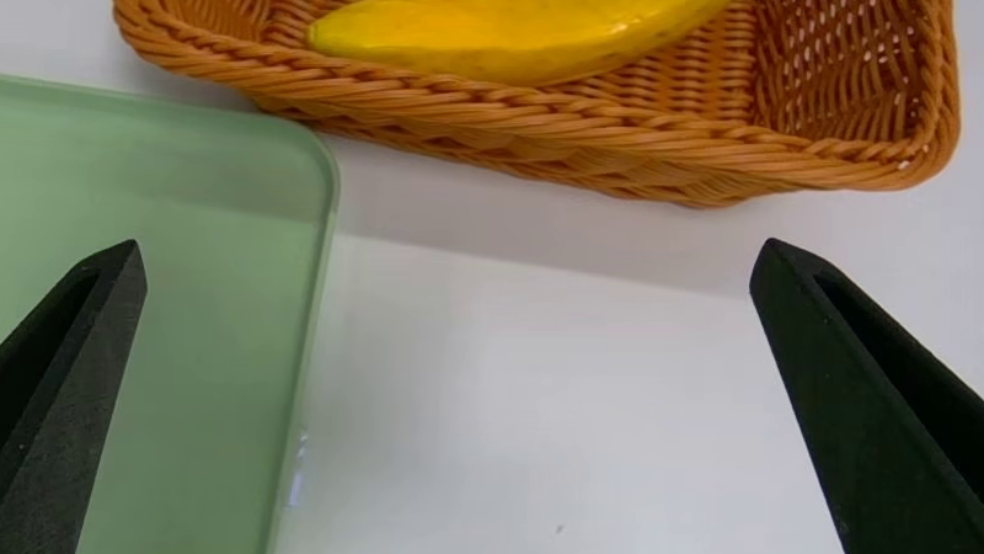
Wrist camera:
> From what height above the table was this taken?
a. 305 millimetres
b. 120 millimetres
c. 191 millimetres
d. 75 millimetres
a. 305 millimetres
